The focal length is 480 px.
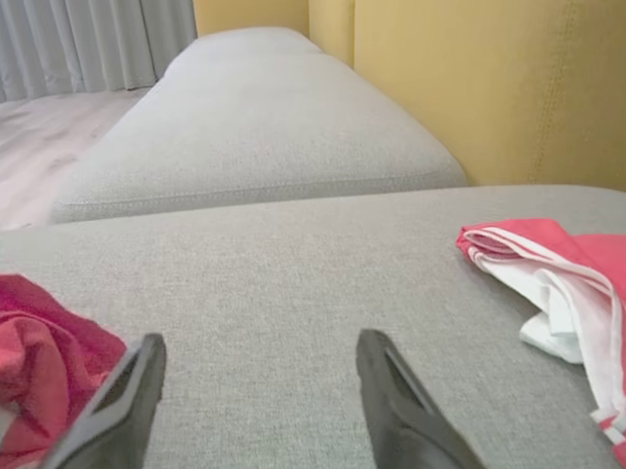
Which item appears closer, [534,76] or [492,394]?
[492,394]

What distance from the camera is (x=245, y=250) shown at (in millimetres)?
333

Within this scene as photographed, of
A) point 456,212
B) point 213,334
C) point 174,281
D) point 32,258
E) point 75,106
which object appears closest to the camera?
point 213,334

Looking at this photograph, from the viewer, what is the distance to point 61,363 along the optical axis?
16.7 centimetres

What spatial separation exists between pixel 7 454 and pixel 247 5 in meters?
2.840

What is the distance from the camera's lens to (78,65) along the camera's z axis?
3489mm

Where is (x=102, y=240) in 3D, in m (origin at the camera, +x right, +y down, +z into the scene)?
(-0.164, 0.004, 0.361)

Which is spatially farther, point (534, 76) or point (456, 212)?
point (534, 76)

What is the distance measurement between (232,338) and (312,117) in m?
0.556

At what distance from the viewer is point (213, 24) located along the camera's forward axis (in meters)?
2.734

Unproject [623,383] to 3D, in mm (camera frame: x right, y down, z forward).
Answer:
(118, 57, 188)

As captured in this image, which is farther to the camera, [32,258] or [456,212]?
[456,212]

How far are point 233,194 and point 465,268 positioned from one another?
0.347 metres

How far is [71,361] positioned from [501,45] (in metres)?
0.603

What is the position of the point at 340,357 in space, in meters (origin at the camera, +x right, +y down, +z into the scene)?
(0.013, 0.060, 0.230)

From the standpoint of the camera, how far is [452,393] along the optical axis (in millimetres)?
211

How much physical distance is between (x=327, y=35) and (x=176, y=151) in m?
1.432

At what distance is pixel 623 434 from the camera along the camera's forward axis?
0.169 m

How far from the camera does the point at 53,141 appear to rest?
230.6 centimetres

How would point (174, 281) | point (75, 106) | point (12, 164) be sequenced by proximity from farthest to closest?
point (75, 106) > point (12, 164) > point (174, 281)

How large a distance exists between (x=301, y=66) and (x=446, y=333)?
109.1 cm

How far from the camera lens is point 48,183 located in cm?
172.4

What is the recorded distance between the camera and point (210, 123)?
0.752 meters
